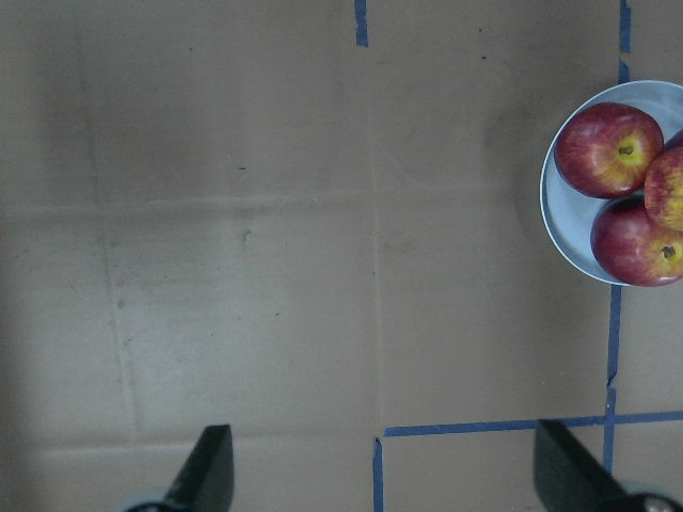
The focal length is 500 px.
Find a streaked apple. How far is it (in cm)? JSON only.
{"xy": [608, 144], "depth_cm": 38.8}
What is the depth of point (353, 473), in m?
0.51
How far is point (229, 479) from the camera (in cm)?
14.5
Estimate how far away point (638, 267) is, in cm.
41.2
